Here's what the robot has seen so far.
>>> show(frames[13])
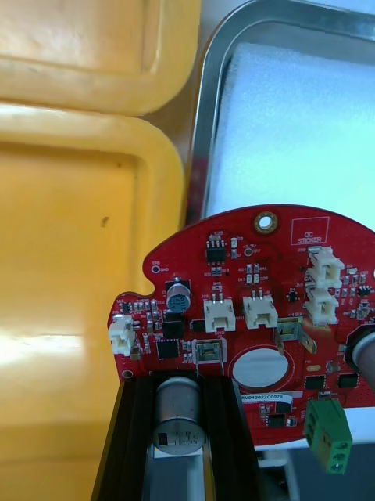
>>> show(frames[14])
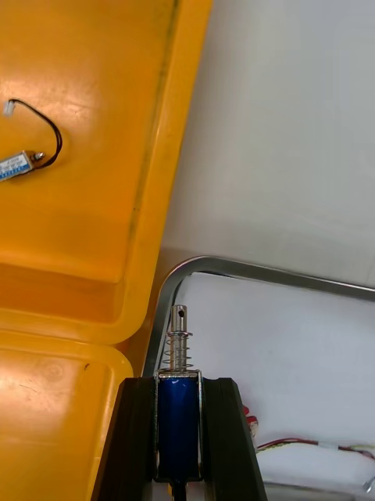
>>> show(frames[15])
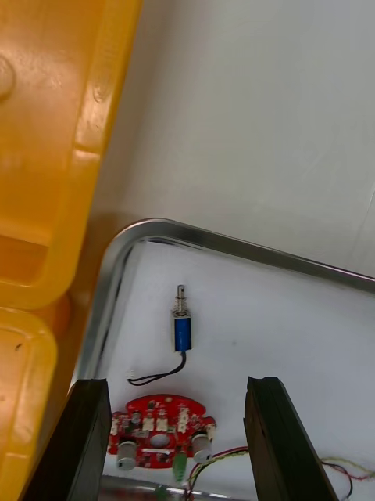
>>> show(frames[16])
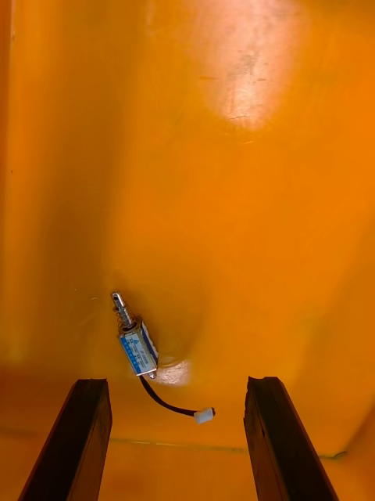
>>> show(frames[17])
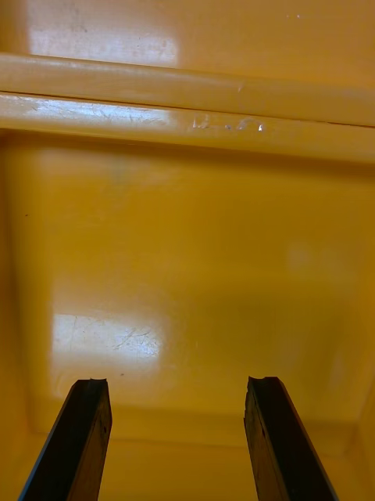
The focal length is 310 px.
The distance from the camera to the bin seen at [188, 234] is 22 cm.
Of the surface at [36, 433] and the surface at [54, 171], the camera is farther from the surface at [36, 433].
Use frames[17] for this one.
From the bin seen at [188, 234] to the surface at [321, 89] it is 12 cm.
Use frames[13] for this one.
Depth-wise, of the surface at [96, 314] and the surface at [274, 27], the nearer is the surface at [274, 27].
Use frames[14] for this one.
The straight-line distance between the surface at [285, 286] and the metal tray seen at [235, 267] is 7 cm.
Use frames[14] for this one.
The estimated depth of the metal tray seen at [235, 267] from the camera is 25 cm.
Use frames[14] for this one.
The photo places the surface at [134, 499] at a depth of 6 cm.
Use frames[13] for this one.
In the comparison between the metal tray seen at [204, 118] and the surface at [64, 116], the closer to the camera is the surface at [64, 116].
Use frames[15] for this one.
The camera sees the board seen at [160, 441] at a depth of 26 cm.
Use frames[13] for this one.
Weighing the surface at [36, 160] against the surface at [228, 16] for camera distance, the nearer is the surface at [228, 16].
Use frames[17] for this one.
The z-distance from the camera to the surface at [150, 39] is 18 cm.
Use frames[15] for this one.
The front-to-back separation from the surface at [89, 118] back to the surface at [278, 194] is 9 cm.
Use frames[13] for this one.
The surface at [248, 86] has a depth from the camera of 19 cm.
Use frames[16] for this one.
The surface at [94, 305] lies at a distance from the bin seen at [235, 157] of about 11 cm.
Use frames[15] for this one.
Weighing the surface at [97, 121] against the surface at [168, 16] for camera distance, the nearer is the surface at [97, 121].
